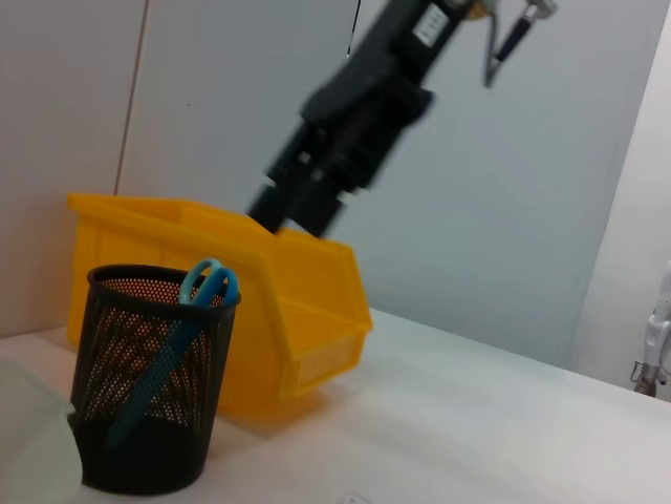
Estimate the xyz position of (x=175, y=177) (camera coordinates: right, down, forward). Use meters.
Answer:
(-0.152, -0.076, 0.637)

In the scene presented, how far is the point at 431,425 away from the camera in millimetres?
514

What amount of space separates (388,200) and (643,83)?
0.36m

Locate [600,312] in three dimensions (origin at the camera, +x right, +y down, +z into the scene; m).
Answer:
(1.030, 0.221, 2.445)

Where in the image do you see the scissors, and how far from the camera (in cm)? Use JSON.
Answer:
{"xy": [177, 332], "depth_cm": 32.4}

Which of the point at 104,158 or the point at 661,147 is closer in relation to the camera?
the point at 104,158

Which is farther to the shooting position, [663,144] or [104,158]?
[663,144]

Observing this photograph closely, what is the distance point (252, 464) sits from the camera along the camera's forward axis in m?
0.39

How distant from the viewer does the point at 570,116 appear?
33.76 inches

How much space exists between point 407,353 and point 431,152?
1.073ft

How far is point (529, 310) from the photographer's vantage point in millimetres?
897

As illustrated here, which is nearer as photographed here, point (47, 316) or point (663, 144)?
point (47, 316)

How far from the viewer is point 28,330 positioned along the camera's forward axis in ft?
1.72

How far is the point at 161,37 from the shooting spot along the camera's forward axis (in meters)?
0.57

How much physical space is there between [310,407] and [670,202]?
215.6 cm

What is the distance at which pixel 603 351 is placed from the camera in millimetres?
2429

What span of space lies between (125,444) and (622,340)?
7.800 ft

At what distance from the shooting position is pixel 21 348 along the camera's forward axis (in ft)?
1.62
